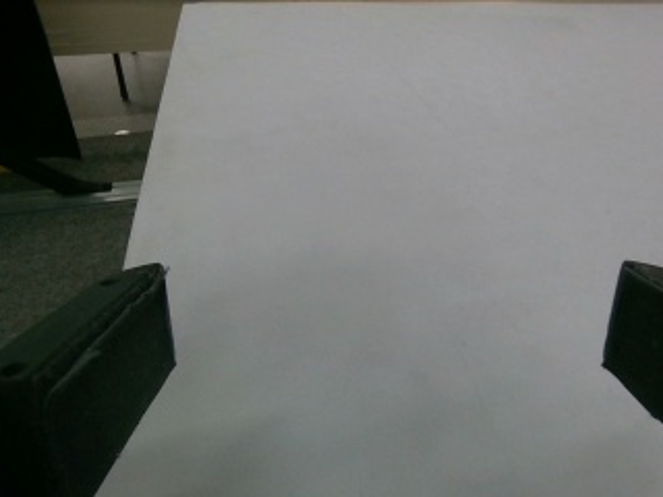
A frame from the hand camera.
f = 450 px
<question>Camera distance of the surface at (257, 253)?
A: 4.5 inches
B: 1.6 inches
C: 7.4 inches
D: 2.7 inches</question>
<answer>C</answer>
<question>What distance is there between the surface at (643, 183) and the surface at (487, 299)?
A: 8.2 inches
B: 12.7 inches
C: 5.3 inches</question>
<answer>C</answer>
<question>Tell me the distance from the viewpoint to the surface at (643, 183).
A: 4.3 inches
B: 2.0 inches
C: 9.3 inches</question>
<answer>C</answer>
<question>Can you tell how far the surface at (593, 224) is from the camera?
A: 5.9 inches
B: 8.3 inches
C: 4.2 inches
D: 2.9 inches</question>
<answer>B</answer>
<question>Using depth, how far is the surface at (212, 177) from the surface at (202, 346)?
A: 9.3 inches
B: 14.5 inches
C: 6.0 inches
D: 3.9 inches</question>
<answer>D</answer>
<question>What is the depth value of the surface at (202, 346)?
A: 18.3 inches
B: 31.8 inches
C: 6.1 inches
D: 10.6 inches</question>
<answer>C</answer>
